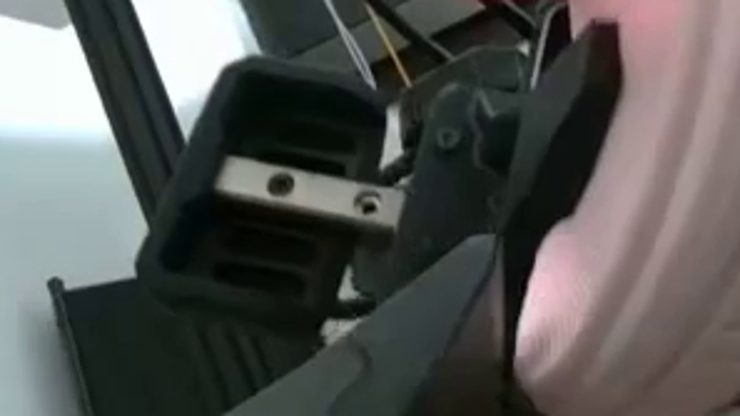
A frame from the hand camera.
> If I'm looking through this camera, how far away is the spot at pixel (340, 220)? No need to be exact.
Maybe 18 centimeters.
> How far off is the spot at pixel (215, 26) from whoever took this picture? No need to be exact.
It's 380 centimeters away.
> Range to the spot at pixel (18, 125)? No need to be exact.
I'd say 331 centimeters.
